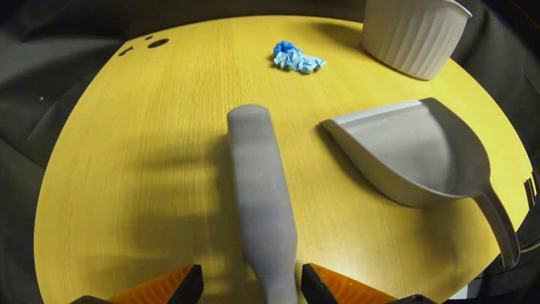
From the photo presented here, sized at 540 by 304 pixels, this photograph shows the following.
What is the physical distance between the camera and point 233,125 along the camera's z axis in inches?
6.11

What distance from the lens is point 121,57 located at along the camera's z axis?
37.1cm

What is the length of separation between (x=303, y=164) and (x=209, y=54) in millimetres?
292

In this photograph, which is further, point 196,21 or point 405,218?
point 196,21

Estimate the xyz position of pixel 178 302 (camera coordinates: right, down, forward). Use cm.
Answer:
(-4.5, 8.6, 7.2)

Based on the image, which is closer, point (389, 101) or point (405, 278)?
point (405, 278)

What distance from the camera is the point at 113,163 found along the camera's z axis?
19.3 cm

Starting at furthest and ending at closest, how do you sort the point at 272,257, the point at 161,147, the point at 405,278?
the point at 161,147 > the point at 405,278 > the point at 272,257

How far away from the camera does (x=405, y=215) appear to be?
0.169 m

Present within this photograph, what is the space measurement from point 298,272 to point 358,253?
0.183 ft

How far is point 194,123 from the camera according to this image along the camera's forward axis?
230 millimetres

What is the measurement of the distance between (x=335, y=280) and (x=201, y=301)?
0.349 feet

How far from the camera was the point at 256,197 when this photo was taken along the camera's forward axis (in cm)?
12.4

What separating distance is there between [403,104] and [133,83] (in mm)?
428

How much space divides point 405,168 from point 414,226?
71 mm

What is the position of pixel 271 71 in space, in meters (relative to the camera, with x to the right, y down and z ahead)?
(0.004, -0.140, 0.298)

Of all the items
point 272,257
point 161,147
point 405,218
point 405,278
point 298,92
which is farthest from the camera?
point 298,92

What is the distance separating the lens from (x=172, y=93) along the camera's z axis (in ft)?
0.871

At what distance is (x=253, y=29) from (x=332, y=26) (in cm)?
23.3

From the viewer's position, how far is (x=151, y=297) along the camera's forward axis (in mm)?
69

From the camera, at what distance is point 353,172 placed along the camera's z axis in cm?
19.8

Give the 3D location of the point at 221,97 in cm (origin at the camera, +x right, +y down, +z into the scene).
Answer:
(-6.1, -8.1, 25.8)

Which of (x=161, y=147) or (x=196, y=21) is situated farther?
(x=196, y=21)
